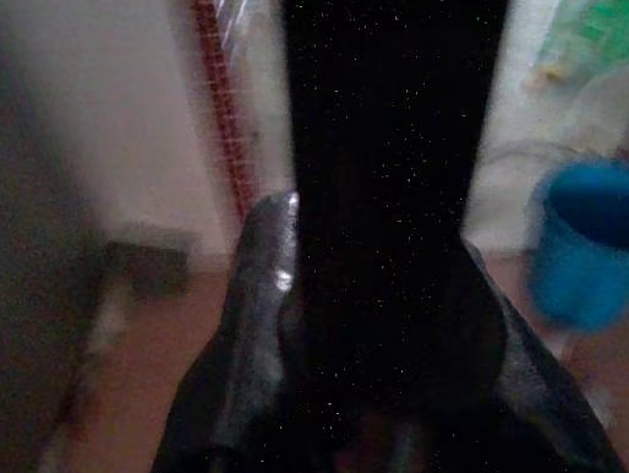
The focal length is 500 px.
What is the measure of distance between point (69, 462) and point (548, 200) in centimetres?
99.5

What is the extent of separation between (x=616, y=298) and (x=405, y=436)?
949mm

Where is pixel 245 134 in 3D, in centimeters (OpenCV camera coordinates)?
(-12.8, -19.0, 93.3)

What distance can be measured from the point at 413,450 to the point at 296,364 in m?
0.017

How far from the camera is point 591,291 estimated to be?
861 mm

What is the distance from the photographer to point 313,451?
0.065 m

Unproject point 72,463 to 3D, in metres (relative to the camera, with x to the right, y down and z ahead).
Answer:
(-0.420, 0.395, 0.875)

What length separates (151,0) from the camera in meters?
0.793

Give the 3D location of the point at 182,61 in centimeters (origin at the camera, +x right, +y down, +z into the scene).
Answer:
(-22.2, -29.5, 85.4)

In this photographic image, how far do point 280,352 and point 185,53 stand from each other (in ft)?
2.854

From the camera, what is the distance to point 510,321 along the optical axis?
69 mm

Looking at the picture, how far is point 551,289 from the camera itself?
3.032ft

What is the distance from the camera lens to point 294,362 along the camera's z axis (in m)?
0.061

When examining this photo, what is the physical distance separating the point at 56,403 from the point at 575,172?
105.4 centimetres

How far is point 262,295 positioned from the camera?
2.65 inches

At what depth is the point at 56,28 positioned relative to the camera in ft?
2.742

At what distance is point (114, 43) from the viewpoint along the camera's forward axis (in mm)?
843
